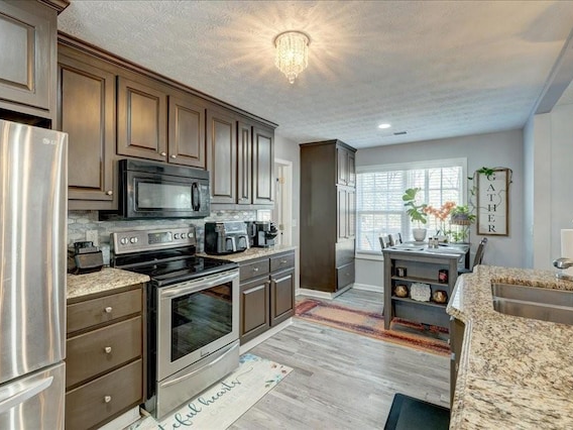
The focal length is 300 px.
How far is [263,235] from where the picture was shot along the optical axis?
3541 millimetres

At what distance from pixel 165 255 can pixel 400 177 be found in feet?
12.7

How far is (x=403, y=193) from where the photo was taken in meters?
4.98

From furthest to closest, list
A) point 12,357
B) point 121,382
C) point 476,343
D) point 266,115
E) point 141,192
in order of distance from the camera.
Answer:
point 266,115
point 141,192
point 121,382
point 12,357
point 476,343

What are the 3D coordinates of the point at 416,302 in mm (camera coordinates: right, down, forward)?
(1436, 969, 3420)

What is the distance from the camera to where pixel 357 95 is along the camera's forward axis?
9.33ft

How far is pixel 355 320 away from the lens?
375cm

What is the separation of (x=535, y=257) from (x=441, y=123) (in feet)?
5.92

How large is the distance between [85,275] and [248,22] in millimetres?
1837

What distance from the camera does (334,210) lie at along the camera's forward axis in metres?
4.63

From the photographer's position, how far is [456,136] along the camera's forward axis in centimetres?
453

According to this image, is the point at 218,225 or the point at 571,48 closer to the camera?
the point at 571,48

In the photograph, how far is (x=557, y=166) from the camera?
3.18 metres

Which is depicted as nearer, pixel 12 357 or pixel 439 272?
pixel 12 357

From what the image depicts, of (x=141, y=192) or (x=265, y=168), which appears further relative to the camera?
(x=265, y=168)

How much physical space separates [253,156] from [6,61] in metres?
2.27

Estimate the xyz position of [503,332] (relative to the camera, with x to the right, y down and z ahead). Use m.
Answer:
(0.75, 0.41, 1.08)

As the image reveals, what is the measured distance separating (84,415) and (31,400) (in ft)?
1.42

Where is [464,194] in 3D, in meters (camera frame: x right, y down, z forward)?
(2.60, -0.30, 4.52)

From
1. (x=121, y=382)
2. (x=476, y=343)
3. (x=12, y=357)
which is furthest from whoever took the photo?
(x=121, y=382)

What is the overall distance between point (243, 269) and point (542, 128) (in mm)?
3358

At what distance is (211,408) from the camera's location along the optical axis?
6.89ft

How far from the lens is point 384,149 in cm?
511
